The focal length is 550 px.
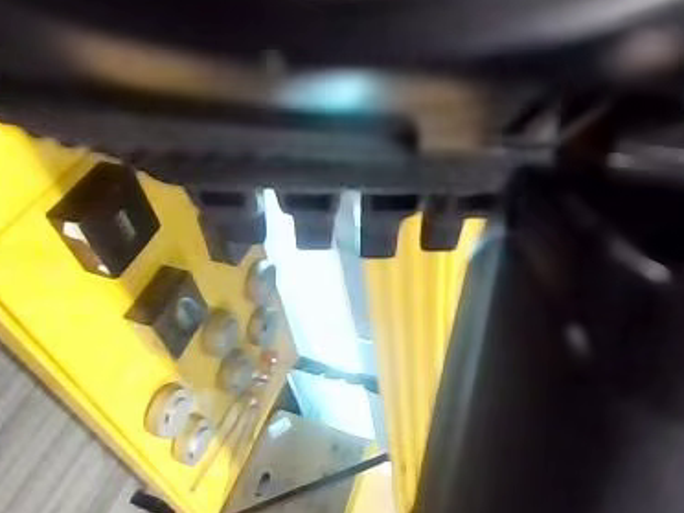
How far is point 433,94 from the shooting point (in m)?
0.05

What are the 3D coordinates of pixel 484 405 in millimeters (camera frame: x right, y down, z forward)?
(16, 17, 62)

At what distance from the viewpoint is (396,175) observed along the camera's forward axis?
73 millimetres

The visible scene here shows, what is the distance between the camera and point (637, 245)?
0.162 feet

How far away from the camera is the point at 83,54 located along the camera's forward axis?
1.92 inches

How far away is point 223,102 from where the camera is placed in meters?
0.05

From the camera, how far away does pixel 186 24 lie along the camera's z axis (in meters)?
0.05

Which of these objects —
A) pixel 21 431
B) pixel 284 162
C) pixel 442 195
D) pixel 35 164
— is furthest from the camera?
pixel 21 431

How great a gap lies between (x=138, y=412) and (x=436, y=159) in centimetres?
102.5

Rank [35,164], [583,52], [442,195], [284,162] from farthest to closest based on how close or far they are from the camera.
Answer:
1. [35,164]
2. [442,195]
3. [284,162]
4. [583,52]

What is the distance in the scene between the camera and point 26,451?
3.464ft

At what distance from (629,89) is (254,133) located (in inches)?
1.42

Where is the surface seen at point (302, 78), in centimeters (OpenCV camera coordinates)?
(-0.4, -1.6, 5.1)

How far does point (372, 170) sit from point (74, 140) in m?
0.04

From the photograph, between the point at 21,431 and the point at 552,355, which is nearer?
the point at 552,355

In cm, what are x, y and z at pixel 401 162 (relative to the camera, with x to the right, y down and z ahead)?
(0.7, -1.1, 6.7)

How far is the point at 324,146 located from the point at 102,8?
0.080 ft

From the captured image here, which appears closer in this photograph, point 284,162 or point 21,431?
point 284,162

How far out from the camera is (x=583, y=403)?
0.169 feet

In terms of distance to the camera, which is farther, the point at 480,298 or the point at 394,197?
the point at 394,197

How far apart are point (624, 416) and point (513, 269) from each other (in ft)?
0.06

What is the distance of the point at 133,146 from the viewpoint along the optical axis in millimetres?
64
